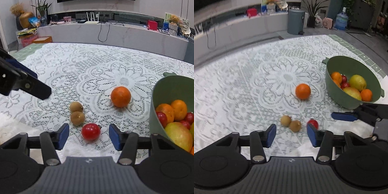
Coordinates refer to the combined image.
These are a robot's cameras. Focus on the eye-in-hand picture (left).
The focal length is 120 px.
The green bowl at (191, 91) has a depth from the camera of 0.222m.
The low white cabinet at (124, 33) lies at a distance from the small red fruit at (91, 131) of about 1.609m.
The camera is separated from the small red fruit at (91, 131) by 0.199m.
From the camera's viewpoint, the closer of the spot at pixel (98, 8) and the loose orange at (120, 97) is the loose orange at (120, 97).
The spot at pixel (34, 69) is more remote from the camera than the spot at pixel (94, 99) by 0.112m.
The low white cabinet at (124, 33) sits 1.474m from the camera.
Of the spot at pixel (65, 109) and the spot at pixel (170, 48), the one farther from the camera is the spot at pixel (170, 48).
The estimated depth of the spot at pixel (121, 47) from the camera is 0.529m.
